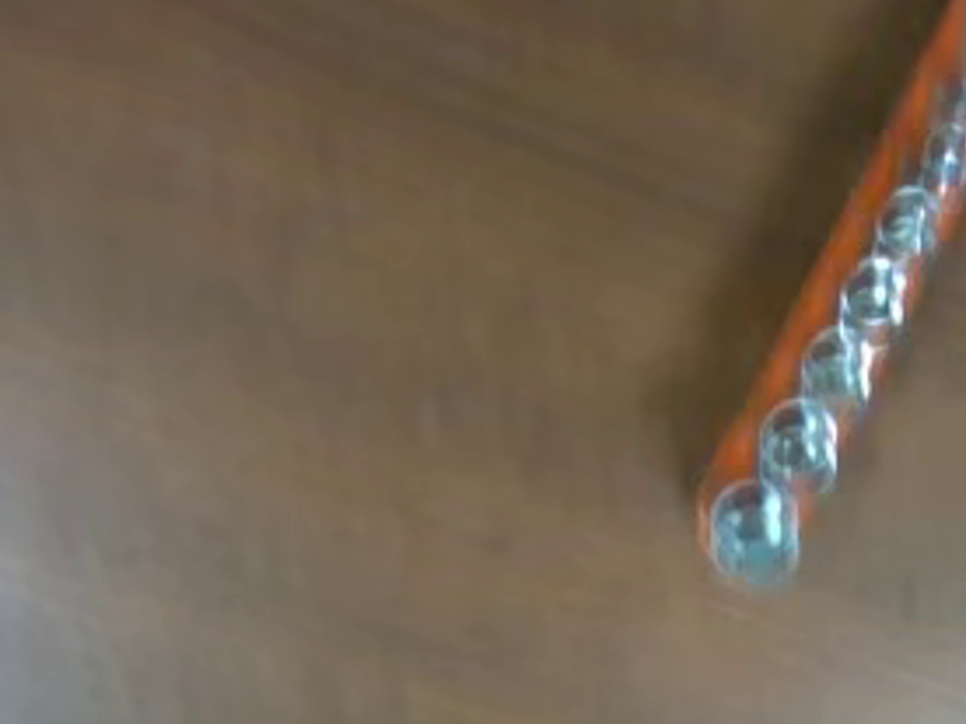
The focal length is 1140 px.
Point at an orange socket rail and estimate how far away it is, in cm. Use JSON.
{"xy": [768, 477], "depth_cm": 19.9}
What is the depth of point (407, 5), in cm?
19.4
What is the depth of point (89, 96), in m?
0.195
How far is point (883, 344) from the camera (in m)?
0.205
